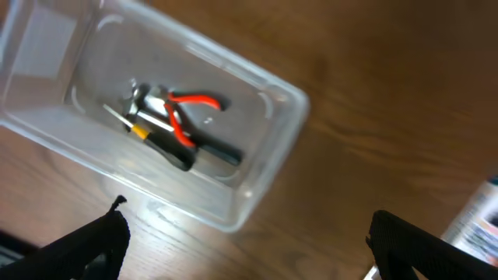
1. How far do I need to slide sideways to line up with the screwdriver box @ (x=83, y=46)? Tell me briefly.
From here, 23.9 centimetres left.
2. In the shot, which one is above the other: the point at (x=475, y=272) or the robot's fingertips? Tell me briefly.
The robot's fingertips appear above the point at (x=475, y=272) in the shot.
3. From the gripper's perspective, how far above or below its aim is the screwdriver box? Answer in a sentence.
Nudge it 4.3 centimetres up.
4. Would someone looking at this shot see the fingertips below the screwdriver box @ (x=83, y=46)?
Yes.
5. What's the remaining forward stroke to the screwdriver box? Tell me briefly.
Roughly 31.2 centimetres ahead of the tips.
